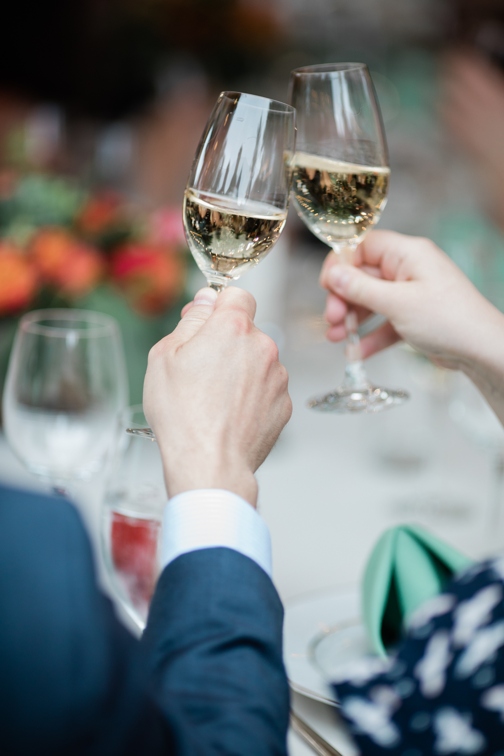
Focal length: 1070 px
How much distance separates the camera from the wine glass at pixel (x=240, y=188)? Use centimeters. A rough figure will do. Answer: 67 cm.
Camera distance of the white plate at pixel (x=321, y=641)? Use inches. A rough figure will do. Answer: 30 in.
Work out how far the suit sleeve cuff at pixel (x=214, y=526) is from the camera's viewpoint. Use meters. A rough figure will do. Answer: 0.59 m.
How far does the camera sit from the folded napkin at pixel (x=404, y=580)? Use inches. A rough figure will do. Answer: 31 in.
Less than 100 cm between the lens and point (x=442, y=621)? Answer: Yes.
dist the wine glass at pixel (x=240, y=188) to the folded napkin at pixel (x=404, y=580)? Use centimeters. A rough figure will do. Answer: 31 cm.
